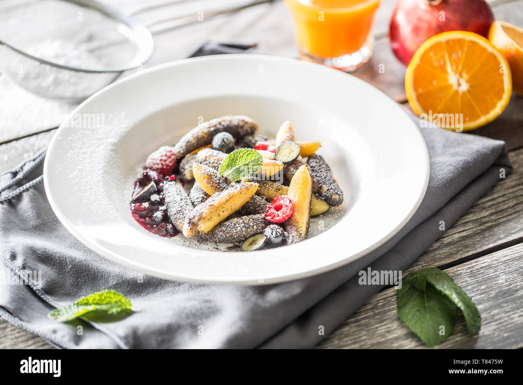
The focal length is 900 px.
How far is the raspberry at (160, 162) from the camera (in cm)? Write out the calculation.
Endpoints: (168, 146), (157, 172)
Physical span ≈ 2.0 cm
Apparent span = √((168 - 157)² + (172 - 146)²) = 28 px
Distance = focal length × physical span / apparent span = 900 × 2.0 / 28 = 64.3 cm
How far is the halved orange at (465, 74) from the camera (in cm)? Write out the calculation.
Endpoints: (405, 80), (512, 80)
Physical span ≈ 8.0 cm
Apparent span = 512 - 405 = 107 px
Distance = focal length × physical span / apparent span = 900 × 8.0 / 107 = 67.3 cm
